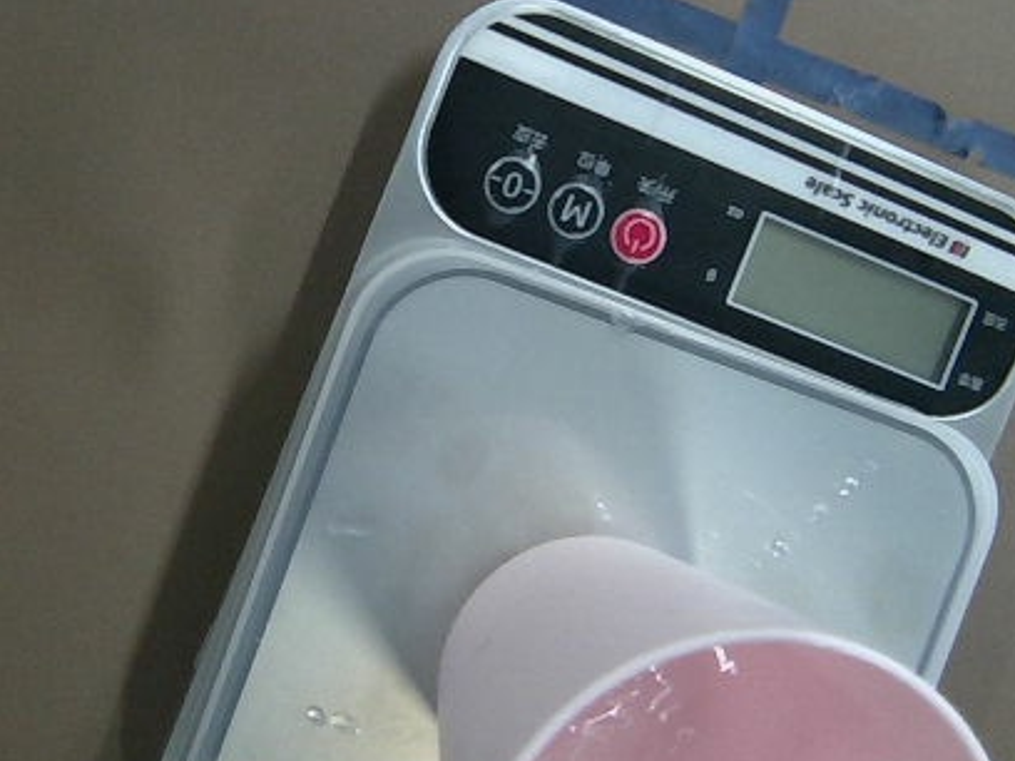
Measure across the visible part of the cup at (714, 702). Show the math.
True size ≈ 8.5 cm
Edges: (439, 702), (946, 702)
Apparent size = 946 - 439 = 507 px
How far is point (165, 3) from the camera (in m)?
0.25
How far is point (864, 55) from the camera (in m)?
0.27
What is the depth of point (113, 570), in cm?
25.3
